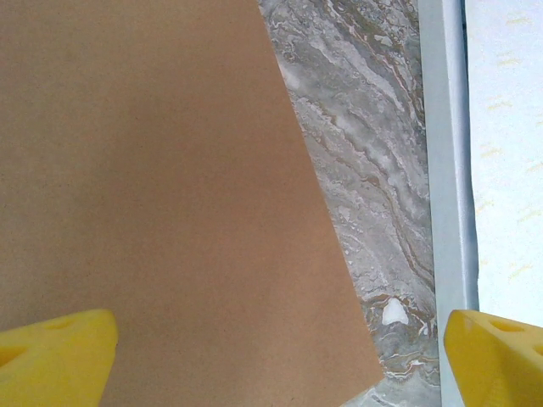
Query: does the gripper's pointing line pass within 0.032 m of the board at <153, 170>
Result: No.
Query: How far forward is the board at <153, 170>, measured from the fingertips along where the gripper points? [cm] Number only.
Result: 10.4
